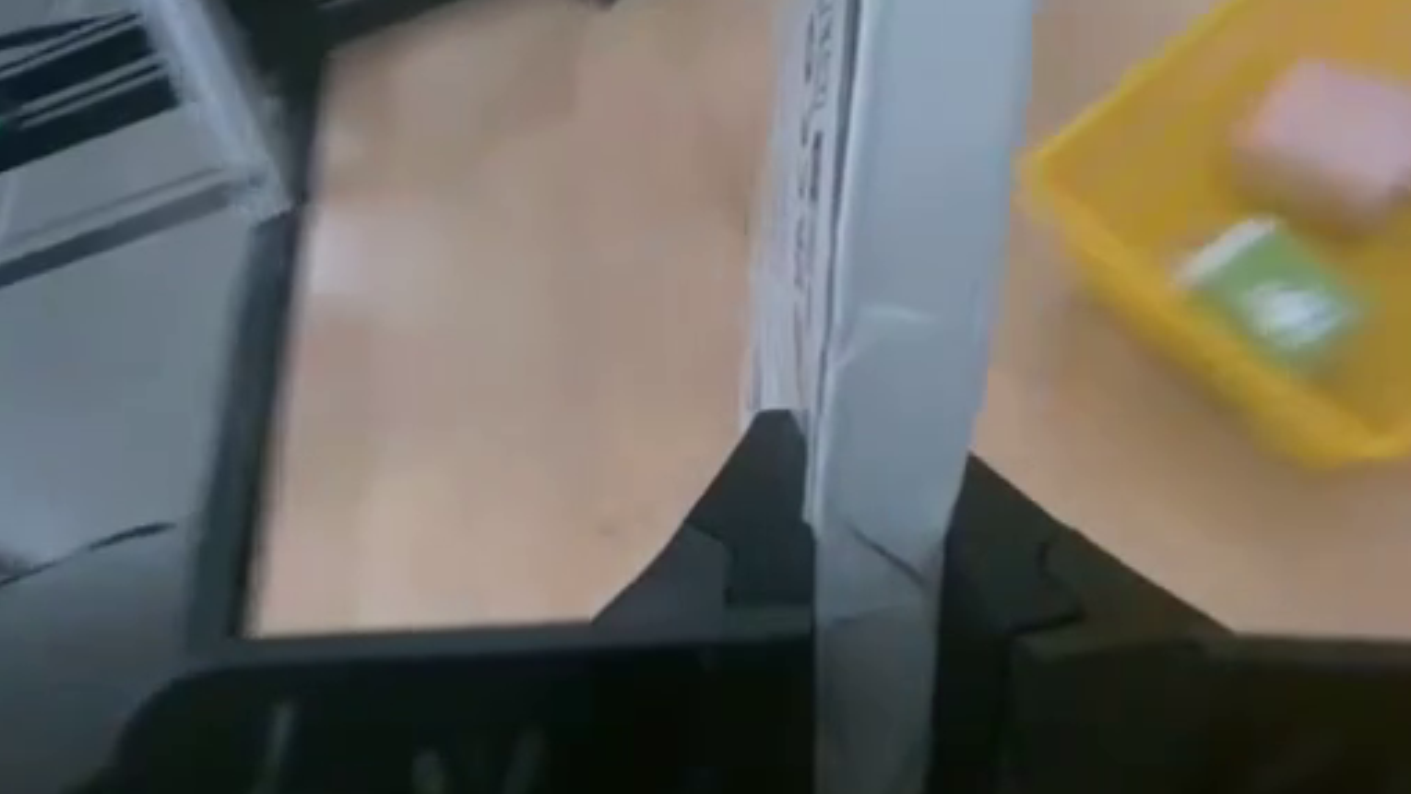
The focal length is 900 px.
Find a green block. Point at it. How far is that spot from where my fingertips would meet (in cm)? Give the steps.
Where the fingertips would meet: at (849, 485), depth ≈ 10.9 cm
Green block: at (1254, 275), depth ≈ 22.8 cm
Ahead = object depth − fingertip depth = 22.8 − 10.9 = 11.9 cm
Right of the fingertips ≈ 11.5 cm
Down from the fingertips ≈ -3.3 cm
Total distance = √(ahead² + right² + down²) = √(11.9² + 11.5² + (-3.3)²) = 16.9 cm
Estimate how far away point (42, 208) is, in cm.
174.2
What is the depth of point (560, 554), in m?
0.290
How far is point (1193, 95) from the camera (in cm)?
26.0
